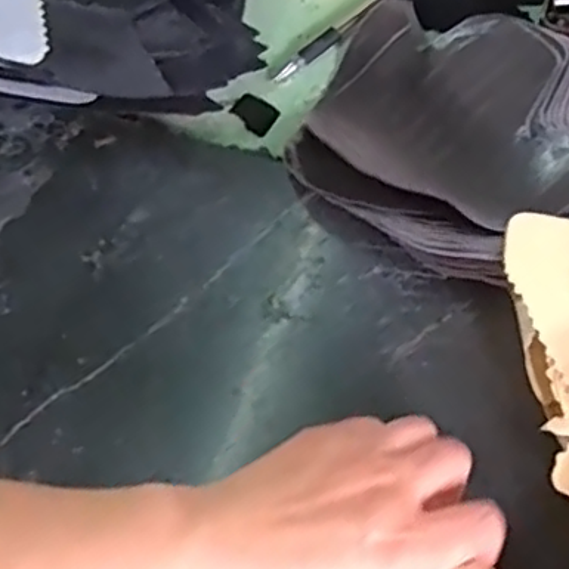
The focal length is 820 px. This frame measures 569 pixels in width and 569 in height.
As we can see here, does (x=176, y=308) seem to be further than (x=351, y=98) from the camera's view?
No

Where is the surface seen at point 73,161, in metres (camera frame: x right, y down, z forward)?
(-0.122, -0.073, 0.493)

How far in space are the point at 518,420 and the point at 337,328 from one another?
0.102m

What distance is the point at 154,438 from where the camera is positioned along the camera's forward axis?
1.423ft

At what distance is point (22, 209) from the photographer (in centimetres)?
48.7

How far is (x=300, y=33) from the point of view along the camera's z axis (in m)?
0.528

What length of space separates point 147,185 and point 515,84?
0.216 m

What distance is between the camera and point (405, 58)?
0.486m

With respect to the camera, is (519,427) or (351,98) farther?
(351,98)

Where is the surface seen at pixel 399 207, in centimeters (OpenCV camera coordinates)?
(5.9, -3.9, 41.4)

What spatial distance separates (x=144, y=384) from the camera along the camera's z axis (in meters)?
0.444

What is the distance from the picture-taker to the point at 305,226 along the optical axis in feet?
1.488

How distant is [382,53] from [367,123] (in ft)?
0.161

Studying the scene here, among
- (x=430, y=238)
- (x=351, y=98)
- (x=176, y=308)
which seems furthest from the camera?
(x=351, y=98)

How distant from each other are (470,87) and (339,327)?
6.09 inches

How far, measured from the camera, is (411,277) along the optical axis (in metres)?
0.435

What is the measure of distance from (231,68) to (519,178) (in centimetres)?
18.5

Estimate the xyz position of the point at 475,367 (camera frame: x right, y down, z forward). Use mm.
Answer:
(98, 41, 423)

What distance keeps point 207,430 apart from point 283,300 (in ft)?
0.240

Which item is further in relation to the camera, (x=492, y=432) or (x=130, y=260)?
(x=130, y=260)

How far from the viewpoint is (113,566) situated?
1.010 feet

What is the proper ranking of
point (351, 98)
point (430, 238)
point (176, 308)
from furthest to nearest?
point (351, 98) → point (176, 308) → point (430, 238)

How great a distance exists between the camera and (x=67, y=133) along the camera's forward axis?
49.8 centimetres
